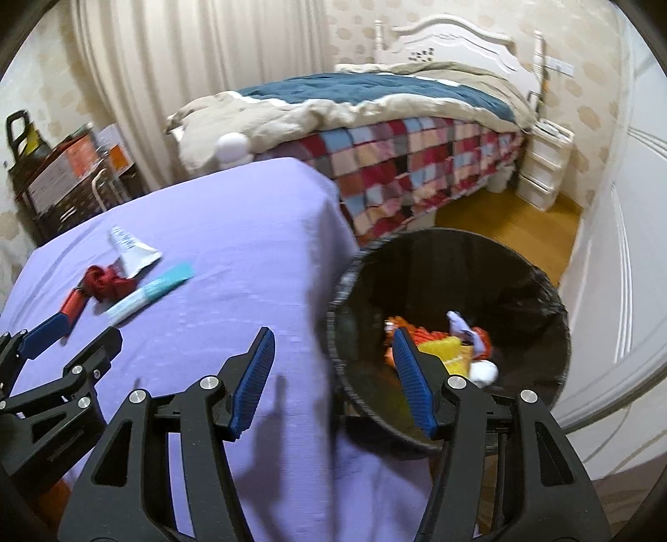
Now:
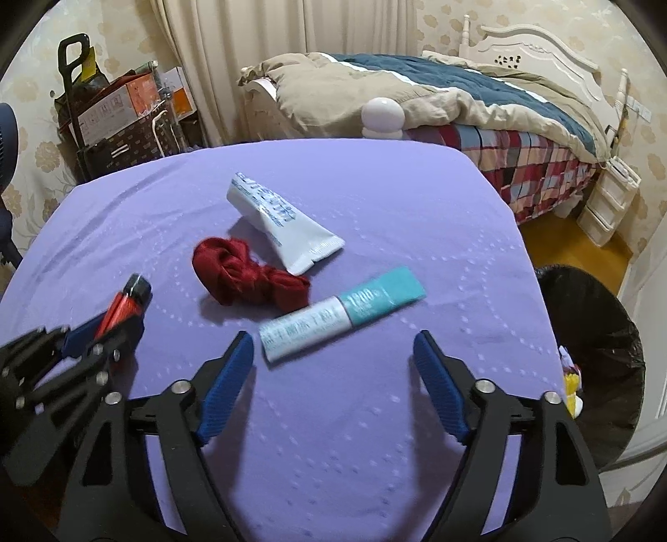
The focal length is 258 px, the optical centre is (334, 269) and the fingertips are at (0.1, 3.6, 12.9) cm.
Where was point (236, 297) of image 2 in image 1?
[104, 298]
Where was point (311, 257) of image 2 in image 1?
[141, 267]
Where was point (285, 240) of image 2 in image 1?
[128, 260]
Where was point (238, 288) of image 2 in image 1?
[102, 292]
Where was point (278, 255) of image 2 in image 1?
[124, 269]
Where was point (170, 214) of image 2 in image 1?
[88, 259]
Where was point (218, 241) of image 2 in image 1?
[95, 267]
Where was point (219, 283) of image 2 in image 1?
[94, 291]
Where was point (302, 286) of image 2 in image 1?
[131, 284]
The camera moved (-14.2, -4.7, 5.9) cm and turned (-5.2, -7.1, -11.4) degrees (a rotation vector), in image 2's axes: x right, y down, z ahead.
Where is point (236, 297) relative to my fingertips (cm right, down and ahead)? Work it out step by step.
In image 1: (104, 298)
Lens distortion: too large to triangulate
Estimated depth: about 13.9 cm
Right of the camera: about -5.6 cm
Down from the camera: about 1.6 cm
Offset = (right, down, depth) - fingertips = (-5.6, 1.6, 13.9) - (0.1, 3.6, 12.9) = (-5.7, -2.0, 1.0) cm
Is that point where the fingertips would close? no
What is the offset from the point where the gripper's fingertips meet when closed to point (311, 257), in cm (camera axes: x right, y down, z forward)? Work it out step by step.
In image 1: (141, 267)
Lens distortion: too large to triangulate
Estimated depth: about 15.7 cm
Right of the camera = (x - centre x) * depth / focal length = (311 - 334) * 15.7 / 258 = -1.4 cm
Down from the camera = (y - centre y) * depth / focal length = (257 - 269) * 15.7 / 258 = -0.7 cm
Offset = (right, down, depth) - fingertips = (-1.4, -0.7, 15.7) - (0.1, 3.6, 12.9) = (-1.5, -4.3, 2.8) cm
Is that point where the fingertips would close? no
